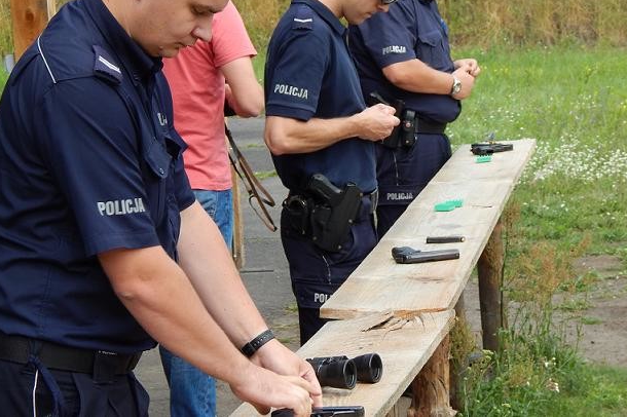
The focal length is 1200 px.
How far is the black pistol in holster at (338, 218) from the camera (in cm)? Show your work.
Opposite edges: (325, 176), (325, 251)
True span ≈ 27.0 cm
Span in the image = 251 - 176 = 75 px
Depth = focal length × true span / span in the image = 1200 × 27.0 / 75 = 432.0 cm
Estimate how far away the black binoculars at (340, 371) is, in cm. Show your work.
Opposite edges: (315, 374), (383, 369)
True span ≈ 16.6 cm
Span in the image = √((383 - 315)² + (374 - 369)²) = 68 px
Depth = focal length × true span / span in the image = 1200 × 16.6 / 68 = 292.9 cm
